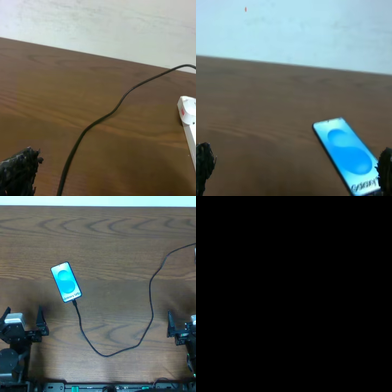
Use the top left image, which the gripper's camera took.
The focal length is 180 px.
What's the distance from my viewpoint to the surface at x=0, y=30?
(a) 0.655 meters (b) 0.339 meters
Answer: a
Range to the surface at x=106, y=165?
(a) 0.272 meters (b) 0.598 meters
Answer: a
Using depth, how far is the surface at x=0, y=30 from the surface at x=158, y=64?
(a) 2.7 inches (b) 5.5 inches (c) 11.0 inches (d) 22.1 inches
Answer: d
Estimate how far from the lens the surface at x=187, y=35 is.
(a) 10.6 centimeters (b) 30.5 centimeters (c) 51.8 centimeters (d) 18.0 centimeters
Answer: c
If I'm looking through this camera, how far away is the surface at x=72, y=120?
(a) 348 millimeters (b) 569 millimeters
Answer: a
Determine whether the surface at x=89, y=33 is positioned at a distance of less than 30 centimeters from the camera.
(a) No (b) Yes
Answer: a
